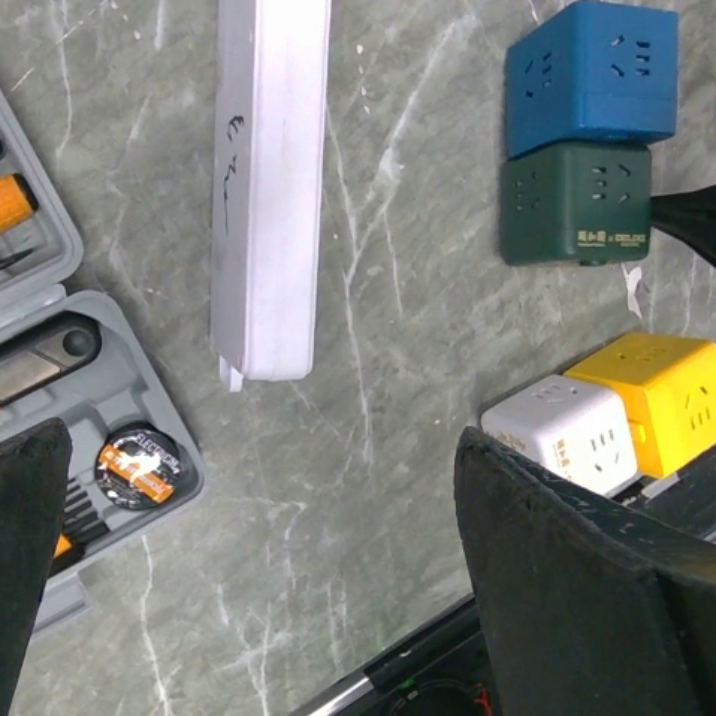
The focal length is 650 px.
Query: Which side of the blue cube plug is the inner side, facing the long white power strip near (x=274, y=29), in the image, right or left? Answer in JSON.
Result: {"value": "left"}
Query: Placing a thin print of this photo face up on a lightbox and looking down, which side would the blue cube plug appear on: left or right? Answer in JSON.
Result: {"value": "right"}
